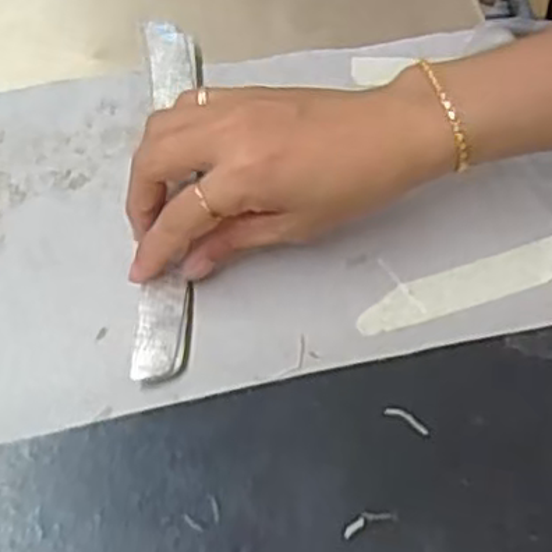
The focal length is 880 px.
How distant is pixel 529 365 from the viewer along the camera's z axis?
386mm

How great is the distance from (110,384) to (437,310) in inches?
5.99

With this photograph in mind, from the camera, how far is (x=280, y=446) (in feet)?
1.210

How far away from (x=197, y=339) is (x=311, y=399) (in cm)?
6.3

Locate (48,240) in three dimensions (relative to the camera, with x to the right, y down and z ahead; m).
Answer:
(-0.114, -0.017, 0.434)

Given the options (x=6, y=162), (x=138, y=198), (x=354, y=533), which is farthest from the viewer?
(x=6, y=162)

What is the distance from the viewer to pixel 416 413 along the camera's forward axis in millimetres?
377

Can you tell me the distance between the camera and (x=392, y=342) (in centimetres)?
41.4

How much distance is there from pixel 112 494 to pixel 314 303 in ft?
0.416

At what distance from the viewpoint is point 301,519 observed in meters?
0.359

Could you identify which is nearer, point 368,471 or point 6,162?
point 368,471

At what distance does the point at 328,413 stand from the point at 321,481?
27 millimetres

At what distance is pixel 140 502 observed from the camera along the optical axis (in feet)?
1.182

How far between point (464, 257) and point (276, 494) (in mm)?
147

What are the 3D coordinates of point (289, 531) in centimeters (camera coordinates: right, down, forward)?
(0.4, 9.5, 35.7)

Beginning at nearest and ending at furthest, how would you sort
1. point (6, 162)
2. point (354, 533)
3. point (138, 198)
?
point (354, 533) < point (138, 198) < point (6, 162)

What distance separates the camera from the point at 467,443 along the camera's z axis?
37.3cm

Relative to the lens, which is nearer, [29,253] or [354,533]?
[354,533]

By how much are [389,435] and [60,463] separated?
0.132m

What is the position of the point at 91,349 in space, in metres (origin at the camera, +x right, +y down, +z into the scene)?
(-0.086, 0.033, 0.411)

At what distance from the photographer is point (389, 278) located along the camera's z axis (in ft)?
1.404

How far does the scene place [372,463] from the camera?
1.210 feet
